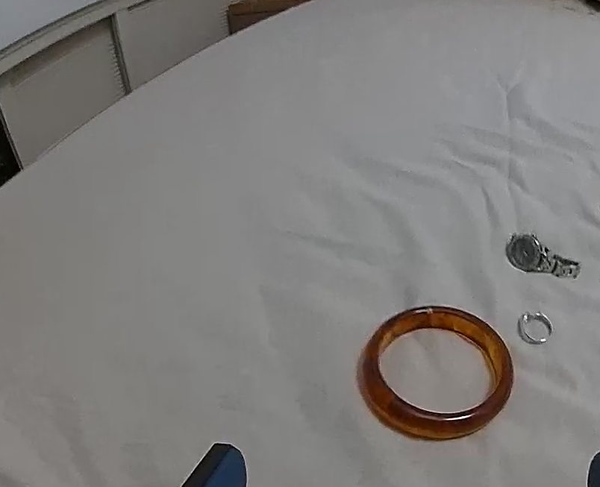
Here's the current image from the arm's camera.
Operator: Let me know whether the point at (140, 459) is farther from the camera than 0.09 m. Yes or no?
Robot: yes
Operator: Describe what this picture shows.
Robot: A brown-orange bangle, a silver ring and a silver-coloured watch lie on a pale, wrinkled cloth, with gripper tips at the bottom edge.
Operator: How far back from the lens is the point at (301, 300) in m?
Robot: 0.268 m
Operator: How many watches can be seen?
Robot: One
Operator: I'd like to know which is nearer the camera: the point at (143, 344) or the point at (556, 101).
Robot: the point at (143, 344)
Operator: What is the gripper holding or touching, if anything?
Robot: Nothing visible
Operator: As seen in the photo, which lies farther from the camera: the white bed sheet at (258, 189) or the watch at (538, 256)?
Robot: the white bed sheet
